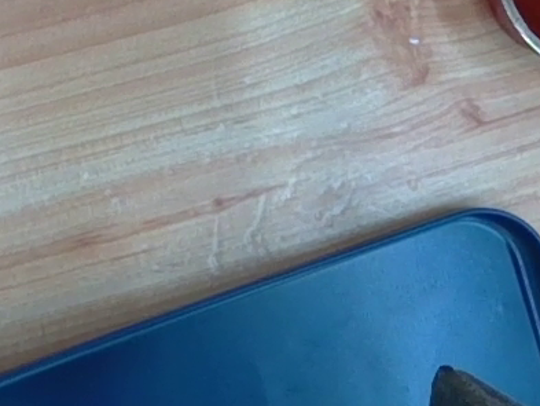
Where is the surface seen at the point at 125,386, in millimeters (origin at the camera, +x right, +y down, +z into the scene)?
(-39, 50, 237)

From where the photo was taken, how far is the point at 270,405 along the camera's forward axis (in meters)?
0.247

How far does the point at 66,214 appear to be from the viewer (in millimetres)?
233

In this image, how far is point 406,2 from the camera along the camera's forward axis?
0.255 meters

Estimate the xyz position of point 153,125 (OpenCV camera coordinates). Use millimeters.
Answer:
(-32, -20, 239)

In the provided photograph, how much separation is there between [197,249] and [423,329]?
0.070 m

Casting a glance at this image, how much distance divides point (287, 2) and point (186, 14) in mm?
28

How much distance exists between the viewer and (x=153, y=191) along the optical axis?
239 mm

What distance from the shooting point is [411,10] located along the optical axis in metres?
0.255

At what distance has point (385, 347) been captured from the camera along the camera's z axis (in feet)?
0.836

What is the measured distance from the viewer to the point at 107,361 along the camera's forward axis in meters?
0.235

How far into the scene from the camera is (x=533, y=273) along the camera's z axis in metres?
0.263

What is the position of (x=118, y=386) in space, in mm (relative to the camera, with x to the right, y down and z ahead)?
(-41, 50, 236)

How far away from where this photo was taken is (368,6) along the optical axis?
0.252 m

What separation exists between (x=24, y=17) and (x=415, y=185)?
11.6 centimetres

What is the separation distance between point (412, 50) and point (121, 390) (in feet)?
0.404
